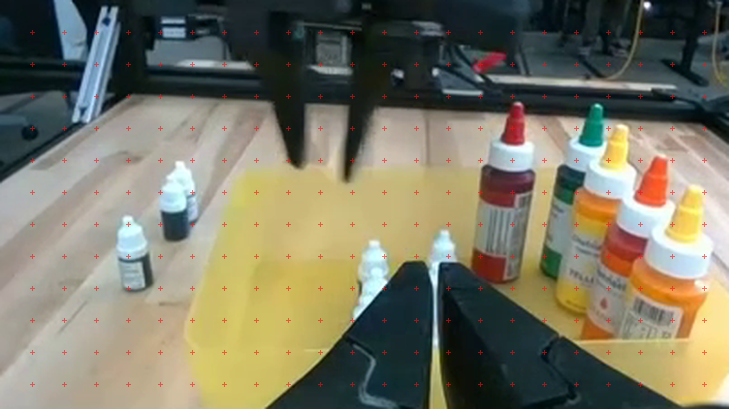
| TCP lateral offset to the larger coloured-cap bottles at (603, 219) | 0.114 meters to the right. |
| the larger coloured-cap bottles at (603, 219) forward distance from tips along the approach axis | 0.216 meters. |
